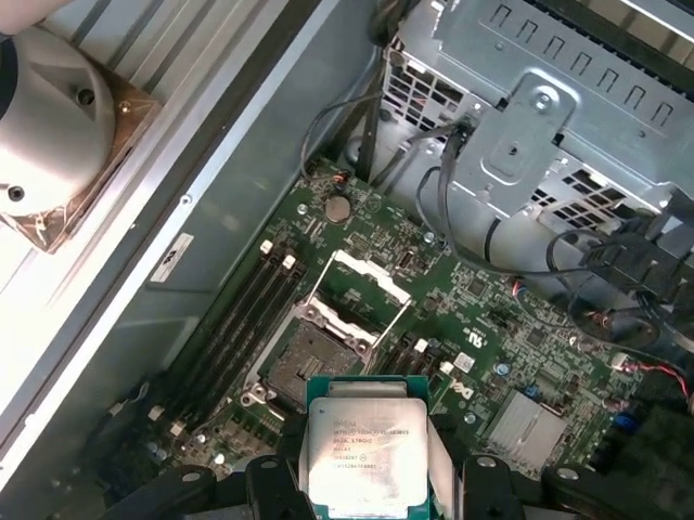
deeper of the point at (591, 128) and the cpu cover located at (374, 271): The cpu cover located at (374, 271)
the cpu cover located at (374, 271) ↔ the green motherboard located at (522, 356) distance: 13.0 centimeters
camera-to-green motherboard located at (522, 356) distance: 32.6 centimeters
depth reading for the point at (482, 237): 34.5 centimeters
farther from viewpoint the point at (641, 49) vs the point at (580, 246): The point at (580, 246)
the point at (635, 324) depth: 31.9 centimeters
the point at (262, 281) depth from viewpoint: 33.2 centimeters
